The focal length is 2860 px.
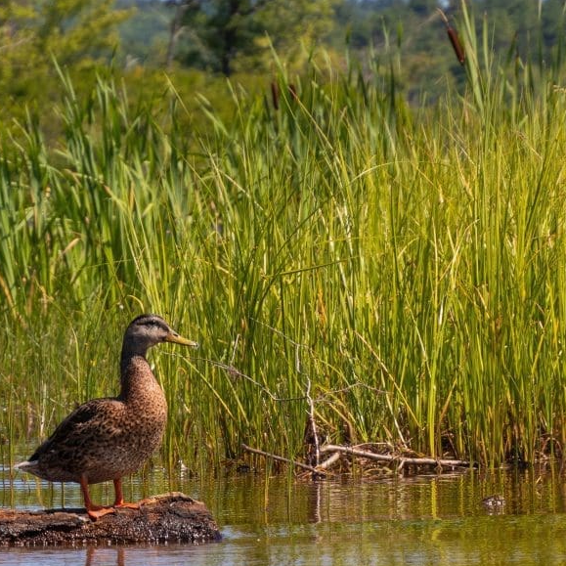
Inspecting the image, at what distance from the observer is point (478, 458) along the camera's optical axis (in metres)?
14.9

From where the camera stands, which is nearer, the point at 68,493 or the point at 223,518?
the point at 223,518

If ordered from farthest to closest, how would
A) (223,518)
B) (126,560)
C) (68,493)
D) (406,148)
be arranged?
1. (406,148)
2. (68,493)
3. (223,518)
4. (126,560)

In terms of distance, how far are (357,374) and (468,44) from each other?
2199 mm

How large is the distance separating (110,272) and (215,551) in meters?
8.19

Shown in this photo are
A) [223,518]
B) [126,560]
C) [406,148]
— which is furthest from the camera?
[406,148]

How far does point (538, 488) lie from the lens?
13395 millimetres

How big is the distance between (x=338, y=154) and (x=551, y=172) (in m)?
1.58

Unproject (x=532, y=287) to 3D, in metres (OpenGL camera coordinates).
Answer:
(1.28, -0.03, -14.73)

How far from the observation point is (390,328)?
1490 cm

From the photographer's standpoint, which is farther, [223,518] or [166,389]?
[166,389]

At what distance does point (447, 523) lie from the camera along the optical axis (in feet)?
37.6

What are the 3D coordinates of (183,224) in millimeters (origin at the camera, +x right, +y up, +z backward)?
(-582, 342, -16681)

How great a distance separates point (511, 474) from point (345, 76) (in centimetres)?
671

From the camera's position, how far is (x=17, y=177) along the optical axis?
2432 cm

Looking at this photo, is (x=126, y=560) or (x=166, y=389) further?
(x=166, y=389)

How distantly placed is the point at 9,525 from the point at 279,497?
8.47 ft

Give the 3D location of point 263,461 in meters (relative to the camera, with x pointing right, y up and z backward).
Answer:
(-0.10, -0.95, -15.19)

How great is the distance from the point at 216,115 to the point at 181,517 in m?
9.72

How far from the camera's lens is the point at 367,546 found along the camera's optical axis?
412 inches

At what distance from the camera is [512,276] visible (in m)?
14.8

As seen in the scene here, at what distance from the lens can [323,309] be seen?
15504 mm

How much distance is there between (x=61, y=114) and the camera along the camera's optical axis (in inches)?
850
